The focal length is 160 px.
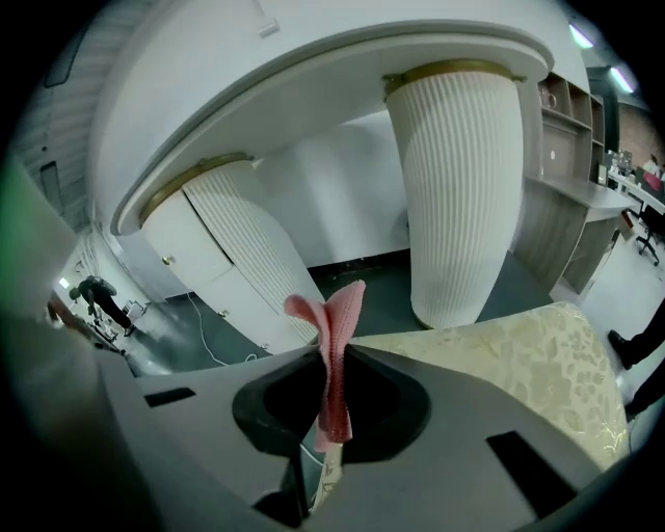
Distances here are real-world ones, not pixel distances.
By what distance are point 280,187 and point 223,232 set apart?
0.463 meters

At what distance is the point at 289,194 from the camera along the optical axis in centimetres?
71.0

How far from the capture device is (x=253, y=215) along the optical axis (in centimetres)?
38.9

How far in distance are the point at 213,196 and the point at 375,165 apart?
614 millimetres

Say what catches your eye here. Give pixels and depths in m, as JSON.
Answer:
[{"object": "pink textured cloth", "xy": [335, 343], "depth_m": 0.088}]

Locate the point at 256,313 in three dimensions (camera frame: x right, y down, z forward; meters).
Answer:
(-0.250, 0.153, 0.469)

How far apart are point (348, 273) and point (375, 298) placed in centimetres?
25.5

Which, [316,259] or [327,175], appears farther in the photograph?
[316,259]

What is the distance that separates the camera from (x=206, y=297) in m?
0.393

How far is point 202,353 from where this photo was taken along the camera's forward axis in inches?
31.29

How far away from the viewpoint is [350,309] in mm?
100

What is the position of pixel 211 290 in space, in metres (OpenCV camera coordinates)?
(-0.344, 0.069, 0.377)

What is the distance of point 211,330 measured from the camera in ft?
3.051

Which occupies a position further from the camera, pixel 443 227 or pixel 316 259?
pixel 316 259

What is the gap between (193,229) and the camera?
0.287 metres

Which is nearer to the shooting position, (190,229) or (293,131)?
(190,229)

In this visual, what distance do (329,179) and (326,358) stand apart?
0.723 metres

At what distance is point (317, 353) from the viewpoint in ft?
0.278
